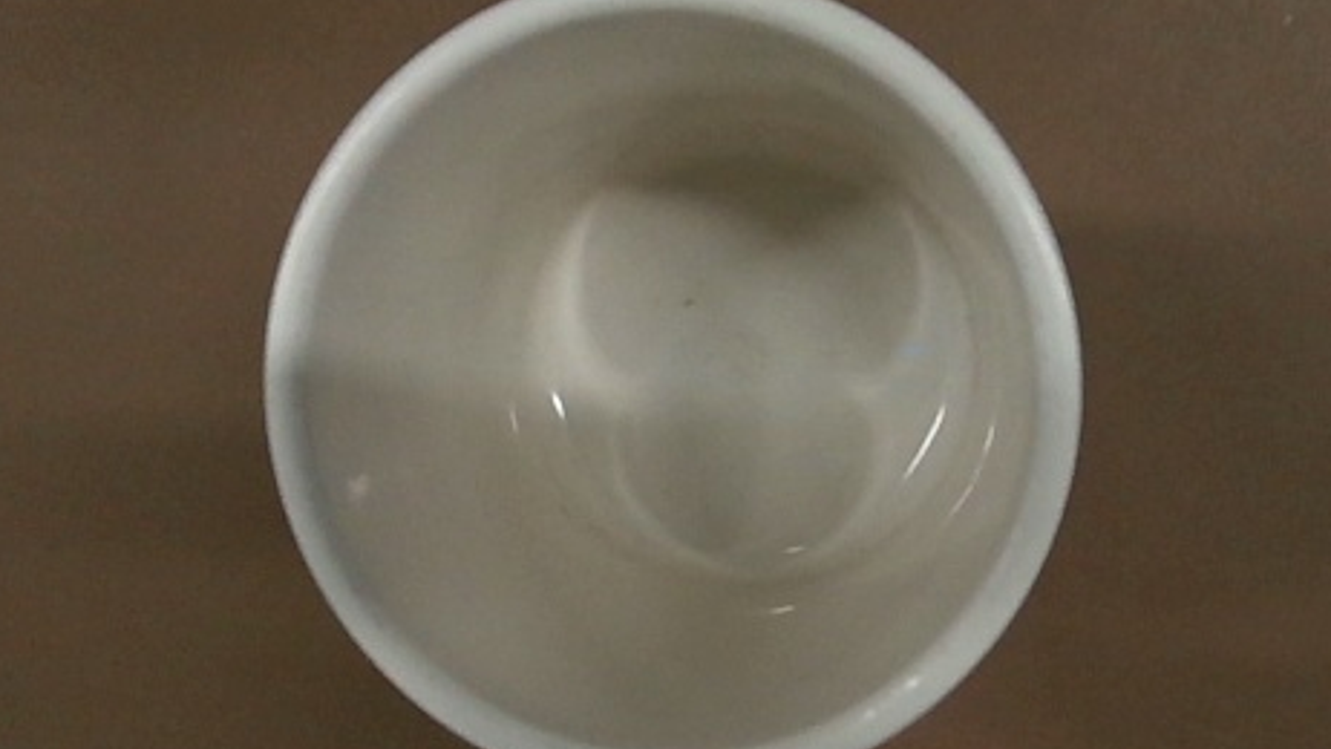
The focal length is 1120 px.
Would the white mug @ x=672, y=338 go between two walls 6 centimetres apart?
Nope.

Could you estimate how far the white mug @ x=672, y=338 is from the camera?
0.213 metres.

